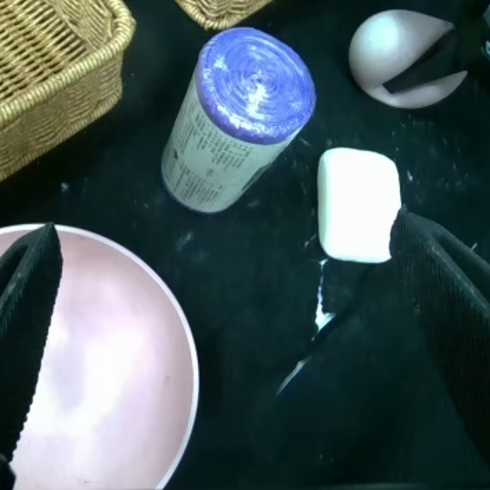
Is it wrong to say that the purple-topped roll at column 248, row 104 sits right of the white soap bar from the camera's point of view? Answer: Yes
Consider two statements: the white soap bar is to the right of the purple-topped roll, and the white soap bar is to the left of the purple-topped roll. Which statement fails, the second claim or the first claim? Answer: The second claim
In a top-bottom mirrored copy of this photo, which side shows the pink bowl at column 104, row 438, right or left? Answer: Left
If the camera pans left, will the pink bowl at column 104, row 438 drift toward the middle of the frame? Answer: Yes
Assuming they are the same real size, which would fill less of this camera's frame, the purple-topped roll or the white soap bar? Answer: The white soap bar
